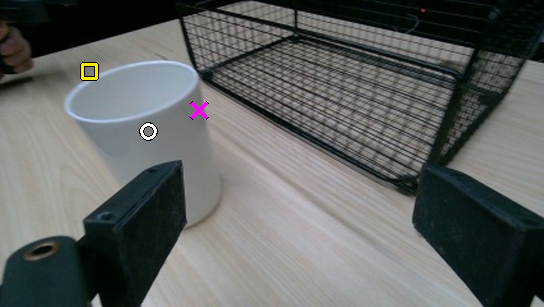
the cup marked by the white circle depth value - 14.2cm
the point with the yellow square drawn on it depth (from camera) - 43.1cm
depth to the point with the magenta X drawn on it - 16.6cm
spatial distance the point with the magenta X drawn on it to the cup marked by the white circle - 3.5cm
